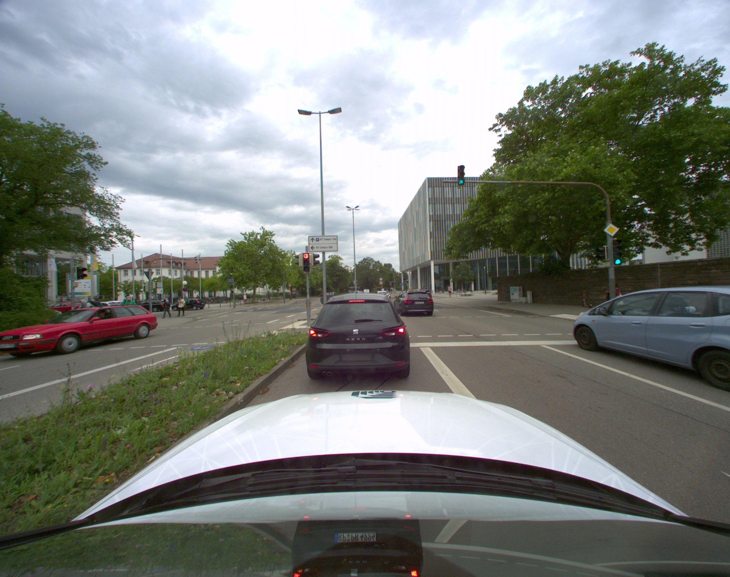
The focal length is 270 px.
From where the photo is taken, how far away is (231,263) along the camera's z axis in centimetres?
4047

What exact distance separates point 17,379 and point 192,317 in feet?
62.1

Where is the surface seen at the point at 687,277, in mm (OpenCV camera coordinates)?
(13948, -413, 11996)

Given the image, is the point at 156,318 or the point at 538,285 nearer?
the point at 156,318

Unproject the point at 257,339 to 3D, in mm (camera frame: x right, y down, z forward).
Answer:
(-3205, 1482, 7776)

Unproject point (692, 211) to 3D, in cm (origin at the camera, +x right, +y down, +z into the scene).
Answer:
(1936, -449, 1641)

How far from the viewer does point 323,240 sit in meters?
16.2

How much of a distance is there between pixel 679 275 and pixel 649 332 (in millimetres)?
11620

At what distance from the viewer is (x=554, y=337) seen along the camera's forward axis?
806 centimetres

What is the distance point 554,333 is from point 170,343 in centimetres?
1273

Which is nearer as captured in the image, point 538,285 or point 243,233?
point 538,285

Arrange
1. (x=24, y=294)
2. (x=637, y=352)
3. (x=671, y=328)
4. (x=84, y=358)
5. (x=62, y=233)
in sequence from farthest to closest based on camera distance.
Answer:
(x=62, y=233), (x=24, y=294), (x=84, y=358), (x=637, y=352), (x=671, y=328)

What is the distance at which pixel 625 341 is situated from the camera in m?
5.39

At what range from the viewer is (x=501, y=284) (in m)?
26.0

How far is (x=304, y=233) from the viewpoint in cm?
1600

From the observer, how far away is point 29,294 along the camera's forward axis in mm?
16530

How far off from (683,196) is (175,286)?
233 feet

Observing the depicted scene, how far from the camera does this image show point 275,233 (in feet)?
154

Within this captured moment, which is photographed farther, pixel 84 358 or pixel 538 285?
pixel 538 285

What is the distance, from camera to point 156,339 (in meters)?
11.0

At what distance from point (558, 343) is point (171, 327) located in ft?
59.5

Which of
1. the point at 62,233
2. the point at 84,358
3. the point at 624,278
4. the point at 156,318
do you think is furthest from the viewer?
the point at 62,233

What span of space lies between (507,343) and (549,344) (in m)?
0.99
